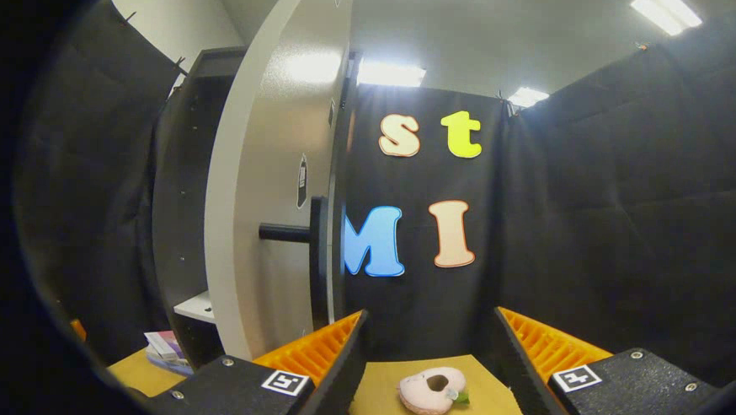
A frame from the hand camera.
Q: Is the gap between the camera and the point at column 500, row 297 smaller than 20 inches? Reply YES or NO.
A: NO.
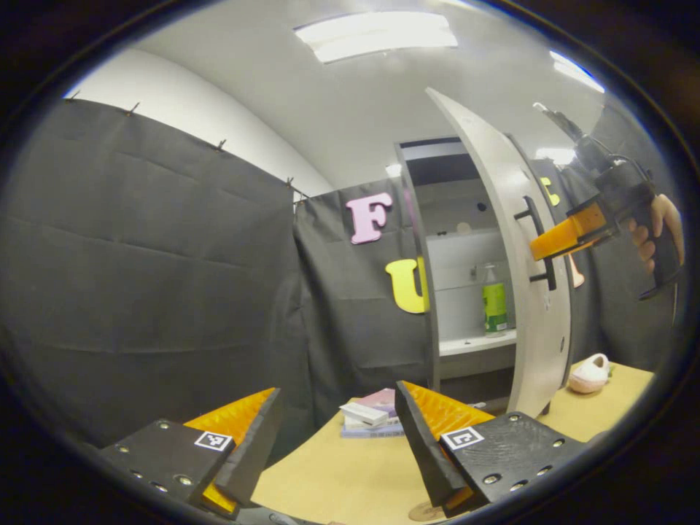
Q: Is the gap between the camera and the point at column 257, row 139 smaller than 30 inches? Reply YES or NO.
A: NO.
